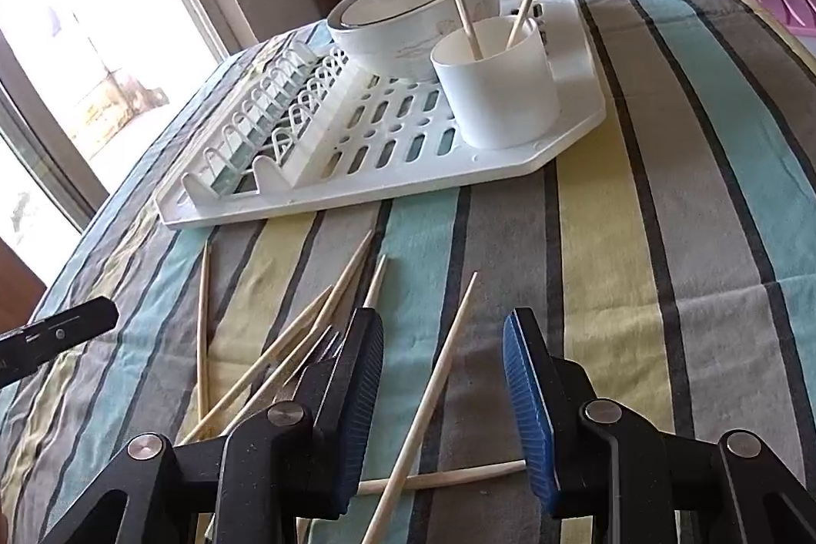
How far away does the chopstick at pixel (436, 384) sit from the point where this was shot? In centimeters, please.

About 20 centimeters

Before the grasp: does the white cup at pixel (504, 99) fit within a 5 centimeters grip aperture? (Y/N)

N

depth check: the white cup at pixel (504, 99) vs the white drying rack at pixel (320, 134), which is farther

The white drying rack

